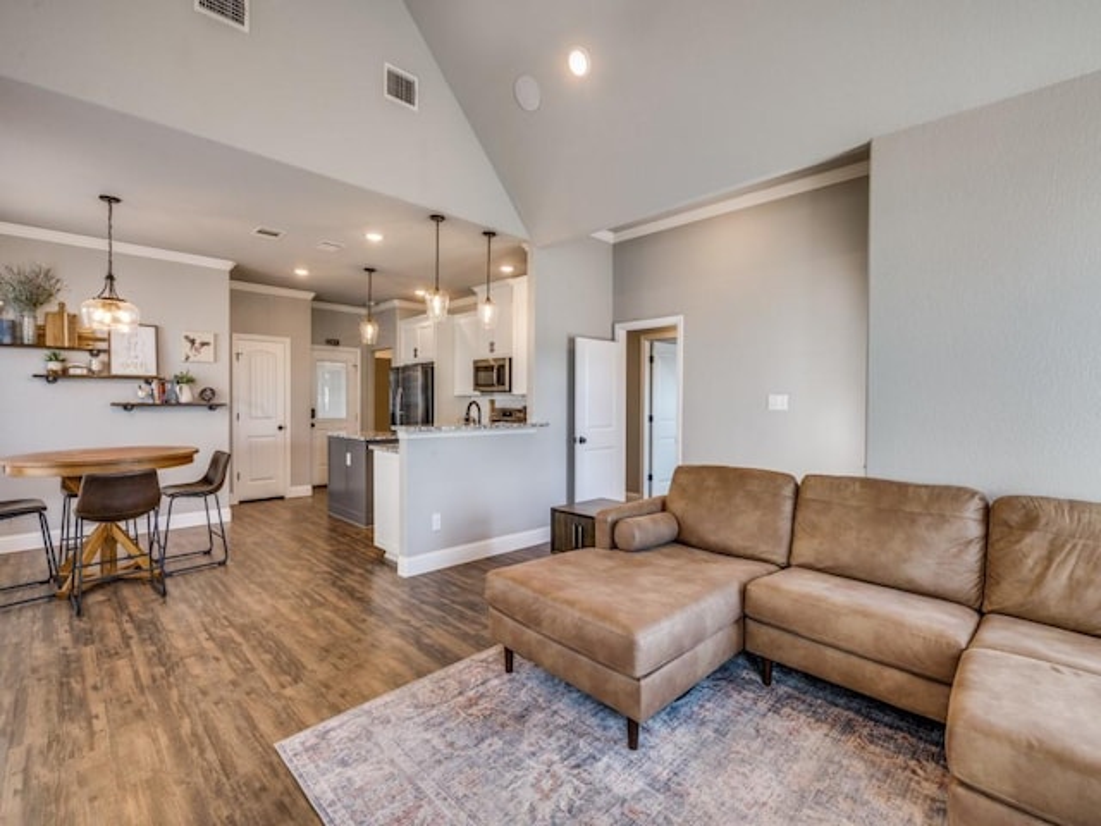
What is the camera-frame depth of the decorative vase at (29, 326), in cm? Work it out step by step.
Opposite edges: (28, 311), (28, 345)
Physical span across the view ≈ 28.9 cm
Span in the image = 345 - 311 = 34 px
Focal length ≈ 520 px
Depth = focal length * physical span / span in the image = 520 * 28.9 / 34 = 442.0 cm
